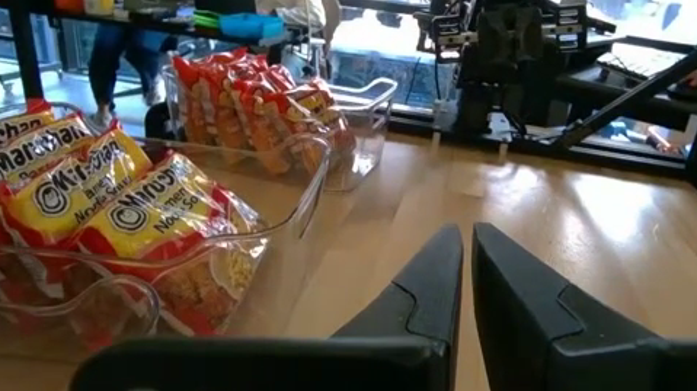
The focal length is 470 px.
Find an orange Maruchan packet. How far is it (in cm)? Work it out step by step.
Location: (173, 211)
Endpoints: (119, 196), (243, 292)
Size in pixels = sqrt((243 - 119)^2 + (292 - 196)^2) = 157 px
Real size: about 10.3 cm
Depth = focal length * real size / size in pixels = 470 * 10.3 / 157 = 30.8 cm
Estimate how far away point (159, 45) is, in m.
2.750
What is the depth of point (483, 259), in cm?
8.8
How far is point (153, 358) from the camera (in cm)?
3.5
